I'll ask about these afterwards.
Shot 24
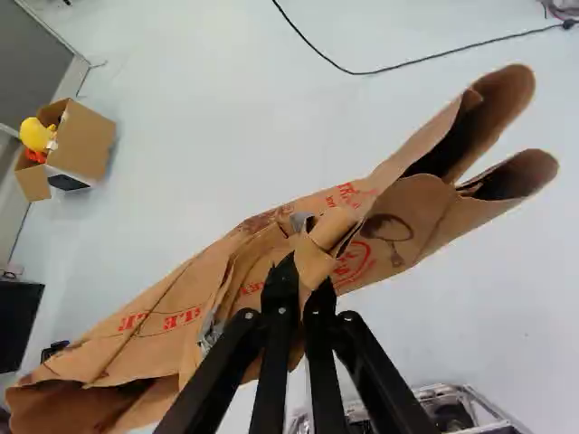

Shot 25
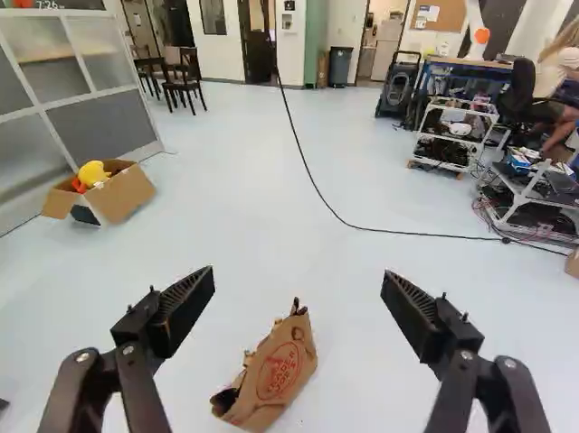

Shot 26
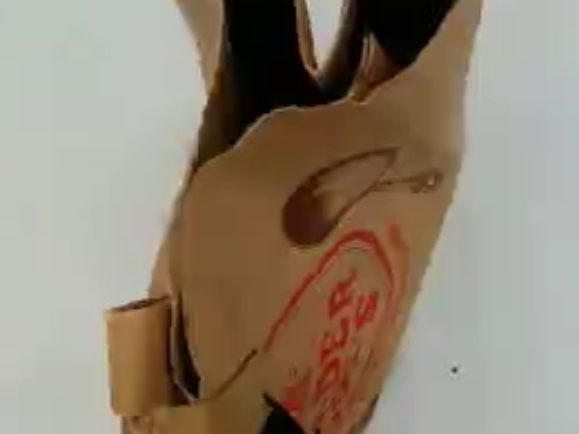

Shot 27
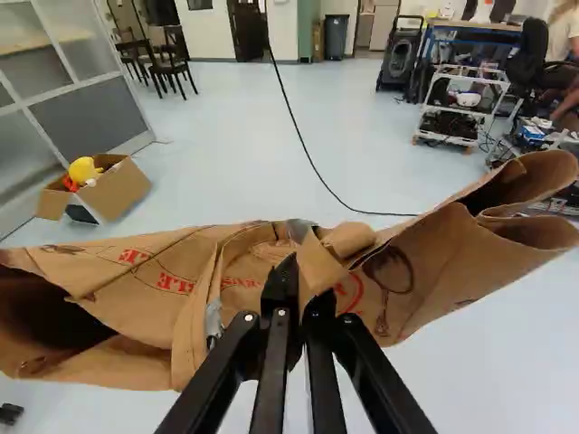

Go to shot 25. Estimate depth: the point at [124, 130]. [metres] 2.021
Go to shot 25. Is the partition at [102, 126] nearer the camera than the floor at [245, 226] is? Nope
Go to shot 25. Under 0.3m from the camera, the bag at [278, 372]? Nope
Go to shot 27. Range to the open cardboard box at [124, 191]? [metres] 1.475
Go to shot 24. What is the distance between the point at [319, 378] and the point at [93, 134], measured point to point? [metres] 1.806
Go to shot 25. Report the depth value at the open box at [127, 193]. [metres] 1.515
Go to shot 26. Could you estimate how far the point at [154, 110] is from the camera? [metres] 0.429
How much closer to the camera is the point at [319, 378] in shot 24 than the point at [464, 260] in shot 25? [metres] 1.239
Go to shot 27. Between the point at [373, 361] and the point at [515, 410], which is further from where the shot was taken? point at [515, 410]
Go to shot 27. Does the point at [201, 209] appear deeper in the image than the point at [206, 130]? Nope
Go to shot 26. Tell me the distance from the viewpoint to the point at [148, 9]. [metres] 0.422
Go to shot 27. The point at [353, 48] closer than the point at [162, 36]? Nope
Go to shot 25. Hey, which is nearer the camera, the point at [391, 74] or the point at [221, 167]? point at [221, 167]
